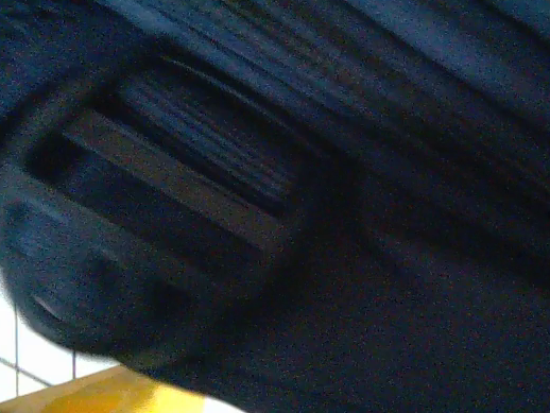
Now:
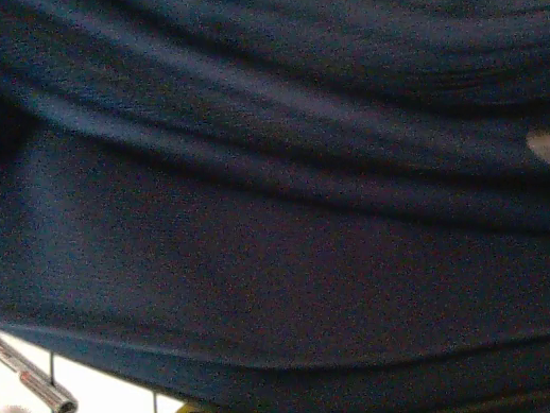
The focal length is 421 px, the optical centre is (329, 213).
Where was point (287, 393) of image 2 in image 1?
on the gripper
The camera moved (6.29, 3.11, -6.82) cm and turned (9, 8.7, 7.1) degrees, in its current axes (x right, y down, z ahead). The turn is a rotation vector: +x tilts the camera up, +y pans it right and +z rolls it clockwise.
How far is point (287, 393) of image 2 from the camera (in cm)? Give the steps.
In image 1: it moves with the camera, so can't triangulate
Depth by eye ≈ 7.1 cm
